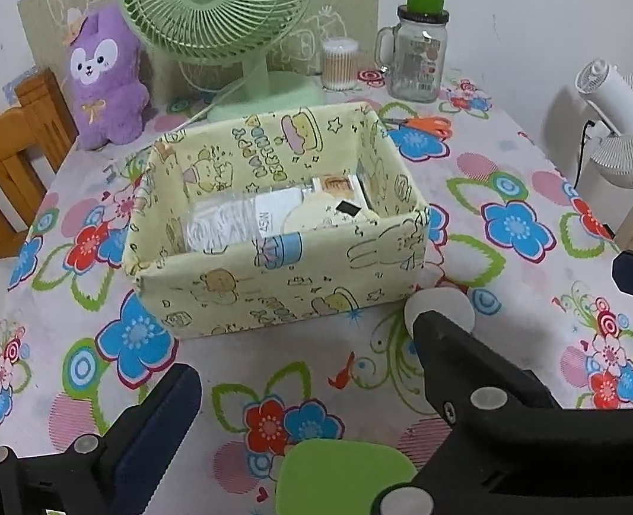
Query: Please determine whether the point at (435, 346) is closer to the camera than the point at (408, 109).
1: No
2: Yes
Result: 2: Yes
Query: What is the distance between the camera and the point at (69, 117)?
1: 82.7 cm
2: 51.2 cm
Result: 2: 51.2 cm
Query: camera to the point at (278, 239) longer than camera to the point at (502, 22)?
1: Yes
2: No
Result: 2: No
